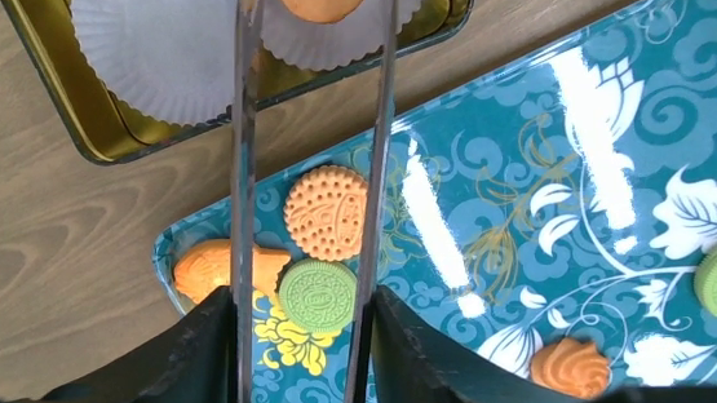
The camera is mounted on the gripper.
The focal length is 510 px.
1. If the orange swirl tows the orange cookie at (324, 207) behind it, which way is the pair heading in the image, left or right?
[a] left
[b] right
[b]
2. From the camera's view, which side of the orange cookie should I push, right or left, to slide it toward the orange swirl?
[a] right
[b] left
[b]
